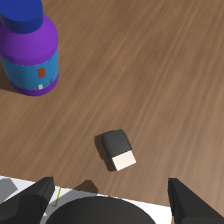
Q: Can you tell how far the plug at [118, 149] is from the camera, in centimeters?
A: 24.6 centimeters
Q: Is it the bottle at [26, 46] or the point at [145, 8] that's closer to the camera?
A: The bottle at [26, 46]
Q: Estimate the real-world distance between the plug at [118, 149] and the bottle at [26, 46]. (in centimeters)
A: 12.6 centimeters
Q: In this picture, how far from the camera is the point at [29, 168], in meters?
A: 0.237 meters
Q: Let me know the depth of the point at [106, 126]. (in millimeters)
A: 266 millimeters
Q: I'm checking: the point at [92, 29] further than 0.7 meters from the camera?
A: No
